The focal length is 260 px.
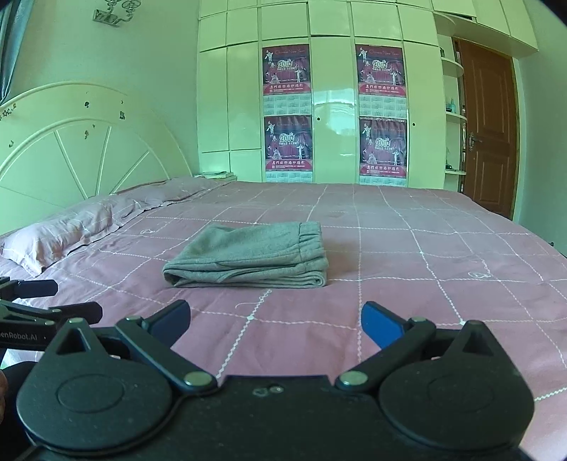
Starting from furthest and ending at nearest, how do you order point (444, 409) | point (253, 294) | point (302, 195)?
point (302, 195)
point (253, 294)
point (444, 409)

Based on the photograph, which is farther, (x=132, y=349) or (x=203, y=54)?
(x=203, y=54)

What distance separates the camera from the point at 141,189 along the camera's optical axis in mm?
1213

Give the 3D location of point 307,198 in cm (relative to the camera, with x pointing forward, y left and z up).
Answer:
(112.1, -12.3, 18.6)

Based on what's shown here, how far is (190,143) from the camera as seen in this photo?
2.030 meters

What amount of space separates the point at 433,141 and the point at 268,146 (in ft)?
4.427

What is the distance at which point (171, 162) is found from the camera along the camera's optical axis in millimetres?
1753

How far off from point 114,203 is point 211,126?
1409 millimetres

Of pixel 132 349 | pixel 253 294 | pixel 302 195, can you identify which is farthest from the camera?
pixel 302 195

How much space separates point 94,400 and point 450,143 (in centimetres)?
280.2

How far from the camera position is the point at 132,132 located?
4.325 ft

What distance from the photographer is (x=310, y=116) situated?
6.262 feet

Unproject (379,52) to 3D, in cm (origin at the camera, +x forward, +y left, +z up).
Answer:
(158.5, -79.4, 149.1)

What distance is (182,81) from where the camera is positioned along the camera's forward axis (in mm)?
1737

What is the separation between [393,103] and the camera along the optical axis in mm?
1730

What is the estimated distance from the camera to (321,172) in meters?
2.056

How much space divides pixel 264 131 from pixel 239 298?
1883 mm

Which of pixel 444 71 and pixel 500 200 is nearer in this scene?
pixel 444 71

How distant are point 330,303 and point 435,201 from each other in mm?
978

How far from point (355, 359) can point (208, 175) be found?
2027mm

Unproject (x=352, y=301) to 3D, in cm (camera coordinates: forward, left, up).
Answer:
(39.1, -11.3, -9.0)

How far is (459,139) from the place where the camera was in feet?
6.580

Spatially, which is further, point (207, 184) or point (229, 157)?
point (229, 157)
